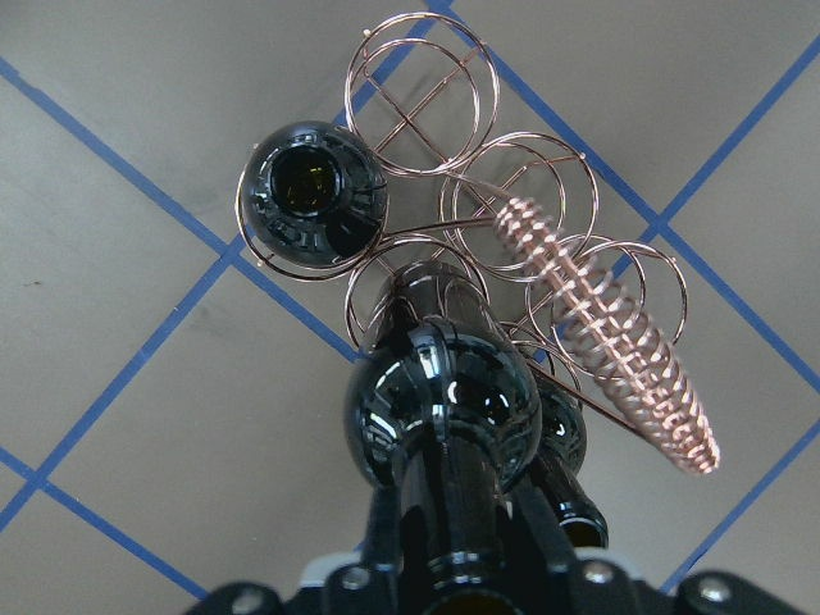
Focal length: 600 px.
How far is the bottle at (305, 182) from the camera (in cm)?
28.6
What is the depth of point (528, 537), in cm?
13.3
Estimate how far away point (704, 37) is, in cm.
45.0
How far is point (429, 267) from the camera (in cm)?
34.7
